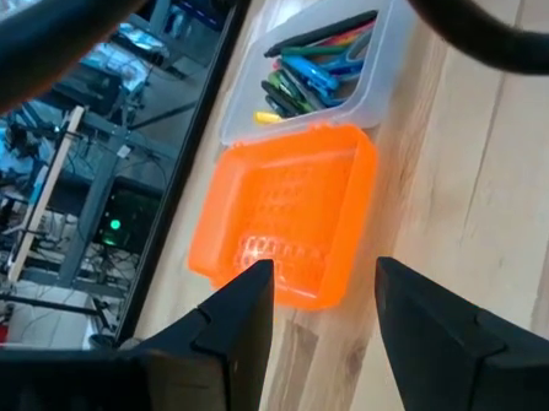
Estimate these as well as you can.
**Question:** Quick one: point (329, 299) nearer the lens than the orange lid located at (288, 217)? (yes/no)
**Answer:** Yes.

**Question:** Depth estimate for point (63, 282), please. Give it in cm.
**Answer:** 287.9 centimeters.

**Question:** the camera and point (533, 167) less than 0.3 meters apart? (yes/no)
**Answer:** Yes.

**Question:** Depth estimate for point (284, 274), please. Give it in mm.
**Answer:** 331 millimeters.

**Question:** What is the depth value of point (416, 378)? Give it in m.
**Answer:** 0.078 meters.

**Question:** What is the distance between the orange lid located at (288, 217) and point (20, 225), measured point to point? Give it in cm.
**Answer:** 331.8 centimeters.

